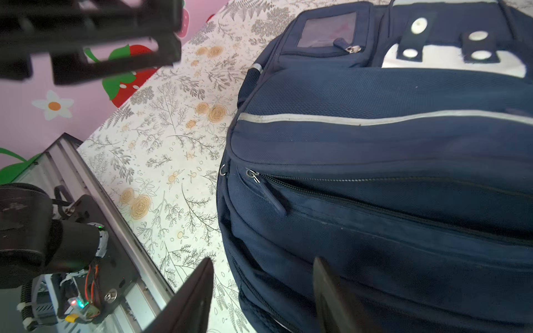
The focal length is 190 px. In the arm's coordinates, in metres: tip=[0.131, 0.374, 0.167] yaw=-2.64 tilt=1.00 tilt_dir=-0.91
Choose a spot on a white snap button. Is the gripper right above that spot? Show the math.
White snap button: pixel (419, 25)
Spot straight below the gripper: (278, 270)
Gap right in the image ≈ 0.183 m
Gap up in the image ≈ 0.242 m
Image right, in the arm's axes = (cos(yaw), sin(yaw)) = (cos(-2.64), sin(-2.64)) = (-0.877, -0.481)
Image up, in the arm's axes = (-sin(yaw), cos(yaw)) = (0.481, -0.877)
Move = gap right · image right + gap up · image up = 0.183 · (-0.877, -0.481) + 0.242 · (0.481, -0.877) = (-0.044, -0.300) m
New position = tip + move = (0.131, 0.374) + (-0.044, -0.300) = (0.087, 0.074) m
Length of the move = √((-0.044)² + (-0.300)²) = 0.303 m
Lined up (within 0.02 m)? 0.303 ≥ 0.02, so no
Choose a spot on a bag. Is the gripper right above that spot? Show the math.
Bag: pixel (376, 169)
Spot straight below the gripper: (278, 270)
Gap right in the image ≈ 0.069 m
Gap up in the image ≈ 0.049 m
Image right, in the arm's axes = (cos(yaw), sin(yaw)) = (cos(-2.64), sin(-2.64)) = (-0.877, -0.481)
Image up, in the arm's axes = (-sin(yaw), cos(yaw)) = (0.481, -0.877)
Move = gap right · image right + gap up · image up = 0.069 · (-0.877, -0.481) + 0.049 · (0.481, -0.877) = (-0.037, -0.076) m
New position = tip + move = (0.131, 0.374) + (-0.037, -0.076) = (0.094, 0.298) m
Length of the move = √((-0.037)² + (-0.076)²) = 0.085 m
Lined up (within 0.02 m)? 0.085 ≥ 0.02, so no
